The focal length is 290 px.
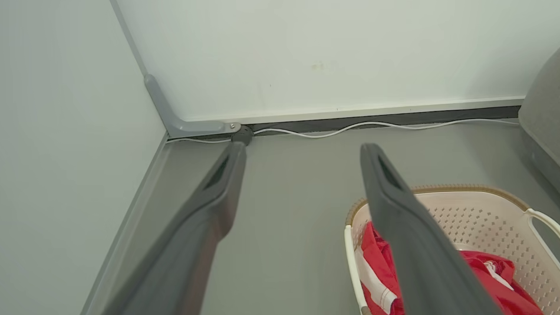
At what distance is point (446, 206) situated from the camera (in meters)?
0.46

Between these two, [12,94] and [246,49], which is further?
[246,49]

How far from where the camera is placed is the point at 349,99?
0.72 metres

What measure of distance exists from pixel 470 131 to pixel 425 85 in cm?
17.1

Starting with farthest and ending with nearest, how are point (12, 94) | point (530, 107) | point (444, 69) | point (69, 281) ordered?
point (444, 69), point (530, 107), point (69, 281), point (12, 94)

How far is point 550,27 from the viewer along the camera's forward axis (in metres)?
0.57

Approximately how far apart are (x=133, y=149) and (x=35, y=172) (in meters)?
0.22

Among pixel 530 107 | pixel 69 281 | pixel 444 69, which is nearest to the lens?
pixel 69 281

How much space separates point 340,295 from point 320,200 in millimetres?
193

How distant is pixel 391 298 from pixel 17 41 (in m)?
0.58

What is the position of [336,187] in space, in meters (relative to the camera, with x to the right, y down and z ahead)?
(0.124, 0.066, 0.632)

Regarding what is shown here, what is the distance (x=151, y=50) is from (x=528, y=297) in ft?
2.63

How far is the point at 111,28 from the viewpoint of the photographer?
1.745 feet

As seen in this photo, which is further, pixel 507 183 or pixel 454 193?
pixel 507 183

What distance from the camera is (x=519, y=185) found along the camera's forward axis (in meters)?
0.58

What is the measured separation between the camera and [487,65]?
2.118 feet

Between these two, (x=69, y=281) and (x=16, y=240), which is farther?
(x=69, y=281)

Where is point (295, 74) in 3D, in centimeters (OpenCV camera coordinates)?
(3.6, -19.9, 67.1)

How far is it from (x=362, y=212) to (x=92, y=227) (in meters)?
0.43

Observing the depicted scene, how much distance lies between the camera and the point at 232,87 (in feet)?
2.28

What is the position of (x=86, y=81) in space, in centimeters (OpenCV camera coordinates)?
(-31.8, -12.5, 47.0)

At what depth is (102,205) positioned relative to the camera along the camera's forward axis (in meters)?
0.50

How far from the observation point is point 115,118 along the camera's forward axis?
0.54 meters
